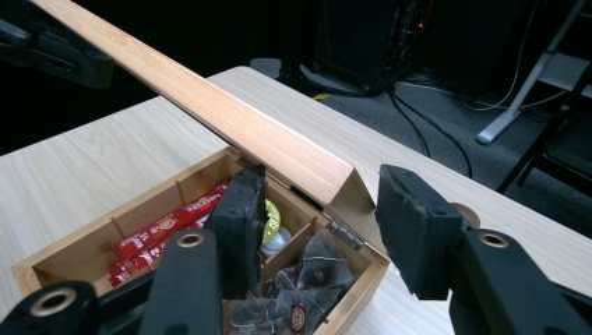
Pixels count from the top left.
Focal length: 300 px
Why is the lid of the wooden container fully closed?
The lid is not closed; it is raised, leaving the contents of the container visible.
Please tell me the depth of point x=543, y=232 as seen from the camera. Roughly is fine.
About 39 cm
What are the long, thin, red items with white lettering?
Red packets or sachets
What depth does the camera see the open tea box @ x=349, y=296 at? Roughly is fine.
About 25 cm
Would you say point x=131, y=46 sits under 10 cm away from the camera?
Nope
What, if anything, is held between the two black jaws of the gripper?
The gripper does not appear to be holding anything between its jaws.
